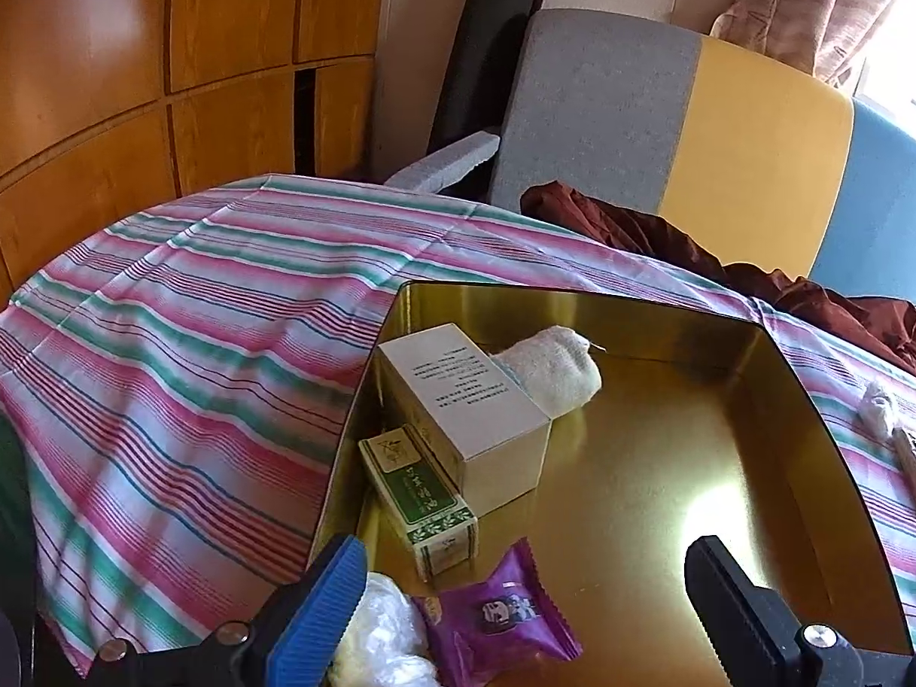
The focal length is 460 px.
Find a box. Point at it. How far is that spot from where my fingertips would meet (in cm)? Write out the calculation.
Where the fingertips would meet: pixel (523, 530), depth ≈ 13.1 cm
Box: pixel (479, 422), depth ≈ 21.2 cm
Forward = object depth − fingertip depth = 21.2 − 13.1 = 8.1 cm
Right of the fingertips ≈ -2.0 cm
Down from the fingertips ≈ -2.9 cm
Total distance = √(forward² + right² + down²) = √(8.1² + (-2.0)² + (-2.9)²) = 8.8 cm
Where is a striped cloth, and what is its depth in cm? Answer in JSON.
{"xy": [152, 405], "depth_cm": 24.2}
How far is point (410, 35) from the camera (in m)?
0.977
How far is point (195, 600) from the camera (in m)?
0.172
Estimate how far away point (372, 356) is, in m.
0.238
